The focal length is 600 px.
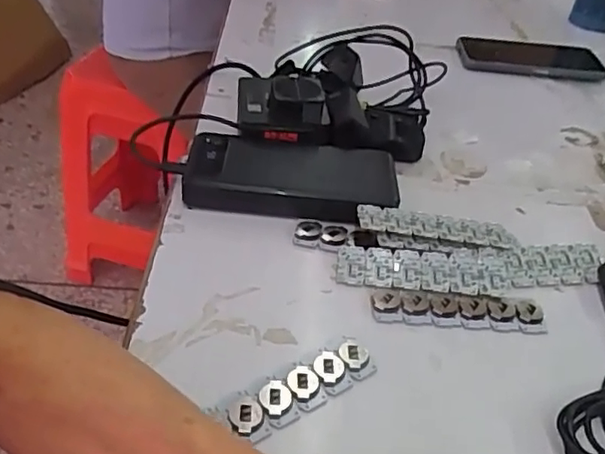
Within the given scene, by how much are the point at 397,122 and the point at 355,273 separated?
196 mm

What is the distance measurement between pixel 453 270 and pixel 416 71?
0.834 ft

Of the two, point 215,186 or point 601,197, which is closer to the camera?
point 215,186

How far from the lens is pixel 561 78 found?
0.696 metres

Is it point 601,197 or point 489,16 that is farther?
point 489,16

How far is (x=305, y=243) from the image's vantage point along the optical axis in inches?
16.25

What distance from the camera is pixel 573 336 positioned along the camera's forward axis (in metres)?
0.370

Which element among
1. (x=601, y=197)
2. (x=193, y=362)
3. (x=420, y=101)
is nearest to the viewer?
(x=193, y=362)

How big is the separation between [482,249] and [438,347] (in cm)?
8.8

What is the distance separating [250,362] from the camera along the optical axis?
32.7 cm

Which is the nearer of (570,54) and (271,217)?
(271,217)

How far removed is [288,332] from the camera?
1.147 ft

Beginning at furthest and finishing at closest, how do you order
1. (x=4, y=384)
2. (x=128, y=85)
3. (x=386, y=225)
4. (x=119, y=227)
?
1. (x=119, y=227)
2. (x=128, y=85)
3. (x=386, y=225)
4. (x=4, y=384)

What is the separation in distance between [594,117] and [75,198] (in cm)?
108.7

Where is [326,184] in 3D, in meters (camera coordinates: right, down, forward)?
(0.017, -0.030, 0.431)

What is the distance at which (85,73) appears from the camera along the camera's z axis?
1175 millimetres

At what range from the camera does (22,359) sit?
25.8 centimetres

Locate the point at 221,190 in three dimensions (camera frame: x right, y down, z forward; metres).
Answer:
(-0.058, -0.025, 0.423)

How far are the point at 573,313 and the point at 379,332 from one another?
0.430 ft

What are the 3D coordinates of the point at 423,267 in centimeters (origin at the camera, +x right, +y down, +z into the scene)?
(7.8, 2.7, 39.2)

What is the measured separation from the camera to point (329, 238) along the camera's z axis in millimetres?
416

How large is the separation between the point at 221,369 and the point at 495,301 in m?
0.178

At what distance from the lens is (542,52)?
76.4 centimetres
